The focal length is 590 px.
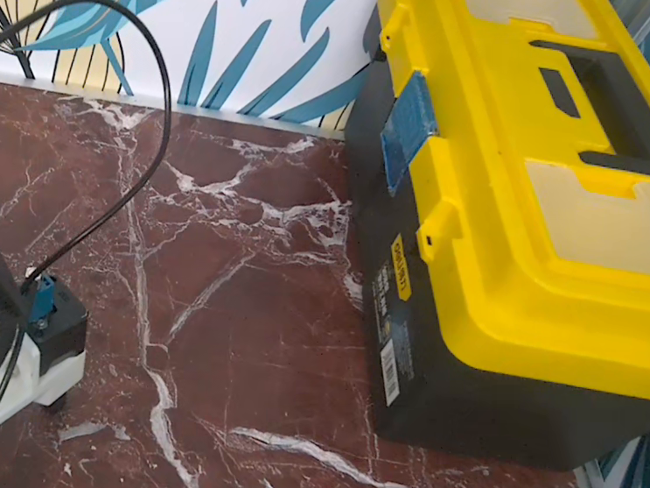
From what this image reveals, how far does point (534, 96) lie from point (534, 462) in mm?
233

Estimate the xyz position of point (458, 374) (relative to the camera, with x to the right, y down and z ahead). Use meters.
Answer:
(0.069, 0.069, 0.366)

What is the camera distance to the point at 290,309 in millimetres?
500

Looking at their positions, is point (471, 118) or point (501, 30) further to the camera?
point (501, 30)

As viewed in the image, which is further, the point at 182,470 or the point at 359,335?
the point at 359,335

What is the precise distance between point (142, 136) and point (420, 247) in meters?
0.310

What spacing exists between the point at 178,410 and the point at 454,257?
0.204 meters

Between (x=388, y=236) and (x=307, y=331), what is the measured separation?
3.66 inches

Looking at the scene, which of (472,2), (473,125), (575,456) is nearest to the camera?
(473,125)

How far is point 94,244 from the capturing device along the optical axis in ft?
1.546

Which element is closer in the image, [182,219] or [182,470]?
[182,470]

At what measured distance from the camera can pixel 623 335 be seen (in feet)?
1.151

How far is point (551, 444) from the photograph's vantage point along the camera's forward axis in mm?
448

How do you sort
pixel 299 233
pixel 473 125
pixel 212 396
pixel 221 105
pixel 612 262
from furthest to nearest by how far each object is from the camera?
1. pixel 221 105
2. pixel 299 233
3. pixel 212 396
4. pixel 473 125
5. pixel 612 262

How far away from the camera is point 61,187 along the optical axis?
0.499m

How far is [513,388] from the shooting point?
381 millimetres

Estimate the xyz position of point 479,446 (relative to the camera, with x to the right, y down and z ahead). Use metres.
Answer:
(0.099, 0.132, 0.455)

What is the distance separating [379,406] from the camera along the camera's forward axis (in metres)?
0.451

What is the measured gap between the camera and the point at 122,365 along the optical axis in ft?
1.356

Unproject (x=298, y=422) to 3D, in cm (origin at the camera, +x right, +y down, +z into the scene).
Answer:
(-2.2, 12.1, 43.9)

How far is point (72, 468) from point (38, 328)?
0.160 meters

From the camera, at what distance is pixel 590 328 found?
0.346 metres

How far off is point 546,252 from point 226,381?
0.220m
